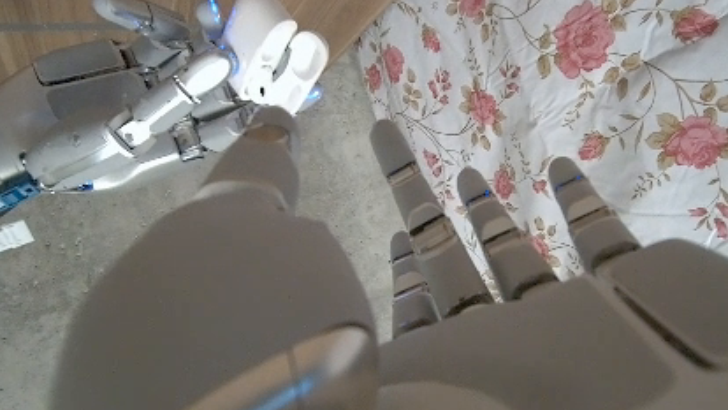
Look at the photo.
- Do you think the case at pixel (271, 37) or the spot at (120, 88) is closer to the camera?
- The case at pixel (271, 37)
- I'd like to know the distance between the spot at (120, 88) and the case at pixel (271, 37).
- 12.6cm
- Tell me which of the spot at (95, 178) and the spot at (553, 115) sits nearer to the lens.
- The spot at (95, 178)
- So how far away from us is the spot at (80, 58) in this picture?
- 28.1cm
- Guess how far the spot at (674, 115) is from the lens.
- 40.6cm
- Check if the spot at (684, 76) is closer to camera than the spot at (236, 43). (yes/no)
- No
